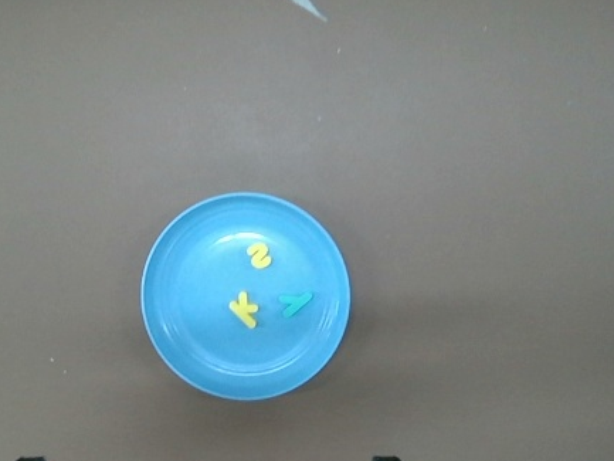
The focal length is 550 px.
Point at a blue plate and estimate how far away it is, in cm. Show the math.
Location: (246, 291)
Edges: (142, 296), (349, 296)
Size in pixels = 349 - 142 = 207 px
Real size: about 19.6 cm
Distance = focal length * real size / size in pixels = 550 * 19.6 / 207 = 52.1 cm
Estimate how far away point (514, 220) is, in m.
0.519
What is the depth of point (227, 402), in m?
0.552
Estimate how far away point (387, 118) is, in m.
0.517
